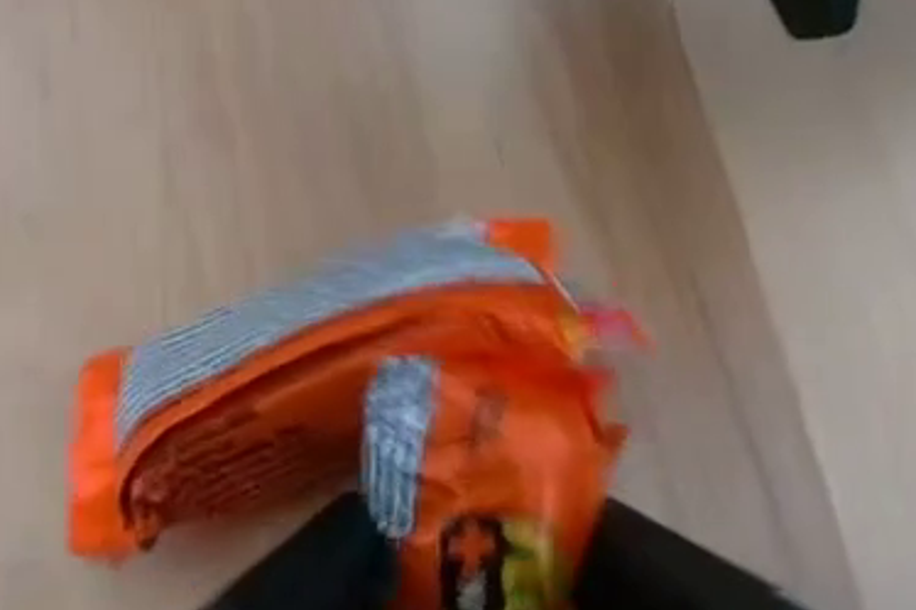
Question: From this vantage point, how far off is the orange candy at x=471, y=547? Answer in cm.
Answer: About 7.9 centimetres

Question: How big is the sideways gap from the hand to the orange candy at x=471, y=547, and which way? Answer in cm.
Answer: 0.3 centimetres to the left

